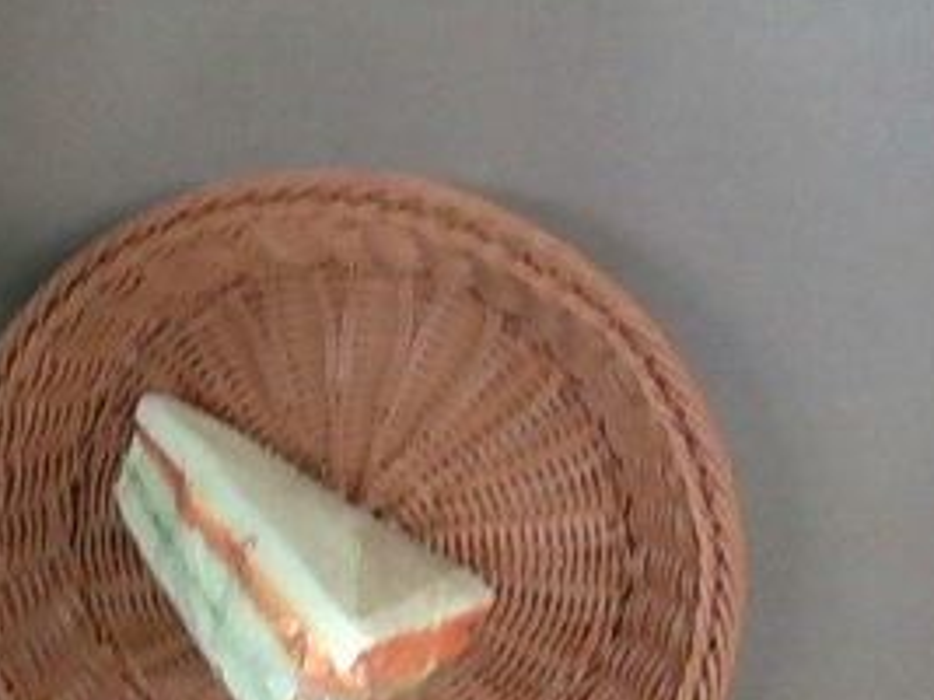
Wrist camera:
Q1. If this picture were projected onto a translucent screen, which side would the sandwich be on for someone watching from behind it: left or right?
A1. right

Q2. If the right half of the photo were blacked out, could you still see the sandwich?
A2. yes

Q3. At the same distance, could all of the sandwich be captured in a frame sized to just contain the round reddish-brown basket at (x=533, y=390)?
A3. yes

